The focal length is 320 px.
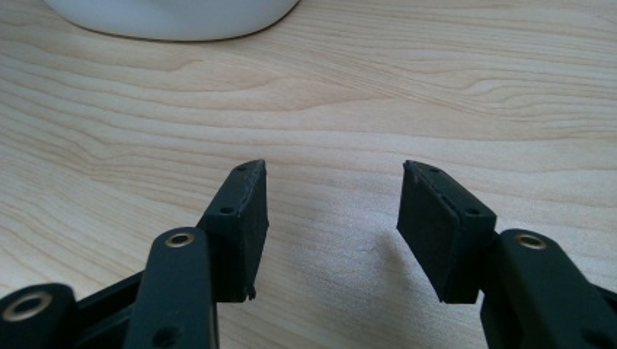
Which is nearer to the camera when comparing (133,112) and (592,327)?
(592,327)

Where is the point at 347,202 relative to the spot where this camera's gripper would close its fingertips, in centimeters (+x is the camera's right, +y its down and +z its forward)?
(0.7, 0.5, 1.5)

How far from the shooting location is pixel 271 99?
159 mm

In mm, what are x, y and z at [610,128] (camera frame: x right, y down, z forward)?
(133, -20, 139)

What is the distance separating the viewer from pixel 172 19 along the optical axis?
177 mm

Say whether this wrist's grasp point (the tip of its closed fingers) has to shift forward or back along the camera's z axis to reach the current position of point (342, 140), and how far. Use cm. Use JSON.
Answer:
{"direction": "forward", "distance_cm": 3.1}

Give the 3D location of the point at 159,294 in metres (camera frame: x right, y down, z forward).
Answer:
(-0.024, 0.020, 0.051)

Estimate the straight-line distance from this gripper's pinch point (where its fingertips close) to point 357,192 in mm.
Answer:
20

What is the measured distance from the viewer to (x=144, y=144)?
14.9 cm

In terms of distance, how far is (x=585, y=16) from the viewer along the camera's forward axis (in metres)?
0.180

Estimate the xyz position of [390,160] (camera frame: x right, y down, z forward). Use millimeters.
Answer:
(36, -6, 137)

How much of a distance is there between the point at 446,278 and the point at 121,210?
124 mm

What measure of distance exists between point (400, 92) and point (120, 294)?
14.2cm

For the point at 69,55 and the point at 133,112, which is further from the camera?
the point at 69,55

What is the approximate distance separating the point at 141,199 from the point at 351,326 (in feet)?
0.320

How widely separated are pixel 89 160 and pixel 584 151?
21.9cm

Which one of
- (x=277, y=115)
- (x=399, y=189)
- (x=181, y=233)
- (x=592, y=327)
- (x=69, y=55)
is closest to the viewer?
(x=592, y=327)

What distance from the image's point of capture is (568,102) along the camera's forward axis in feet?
0.485

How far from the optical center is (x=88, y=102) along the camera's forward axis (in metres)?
0.166

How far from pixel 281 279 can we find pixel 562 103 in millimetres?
151

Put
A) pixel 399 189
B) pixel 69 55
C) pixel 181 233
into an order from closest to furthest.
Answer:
1. pixel 181 233
2. pixel 399 189
3. pixel 69 55

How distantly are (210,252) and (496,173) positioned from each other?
0.118 metres

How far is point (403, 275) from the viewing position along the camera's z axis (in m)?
0.111

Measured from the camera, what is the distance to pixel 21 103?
16.9cm

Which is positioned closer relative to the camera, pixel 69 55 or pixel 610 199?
pixel 610 199

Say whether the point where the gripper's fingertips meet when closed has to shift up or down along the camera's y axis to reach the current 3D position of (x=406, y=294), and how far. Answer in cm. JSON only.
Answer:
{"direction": "down", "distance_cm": 3.5}

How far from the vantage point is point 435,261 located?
8.0 cm
